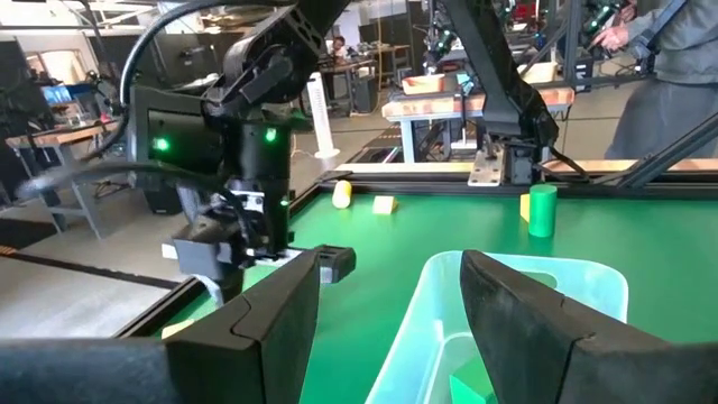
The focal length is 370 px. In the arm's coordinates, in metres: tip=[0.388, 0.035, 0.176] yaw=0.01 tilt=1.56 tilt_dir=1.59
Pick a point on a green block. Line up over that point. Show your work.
Green block: pixel (469, 383)
Where the gripper would land: below the picture
Error right in the picture ≈ 0.041 m
Error up in the picture ≈ 0.087 m
Picture right, in the arm's axes = (cos(yaw), sin(yaw)) = (cos(0.01), sin(0.01)) = (1.000, 0.010)
Picture up, in the arm's axes = (-sin(yaw), cos(yaw)) = (-0.010, 1.000)
Move = error right × picture right + error up × picture up = 0.041 × (1.000, 0.010) + 0.087 × (-0.010, 1.000) = (0.040, 0.087) m
Goal = tip + move = (0.388, 0.035) + (0.040, 0.087) = (0.428, 0.122) m
Length of the move = √(0.040² + 0.087²) = 0.096 m
Lined up already (within 0.02 m)? 0.096 ≥ 0.02, so no
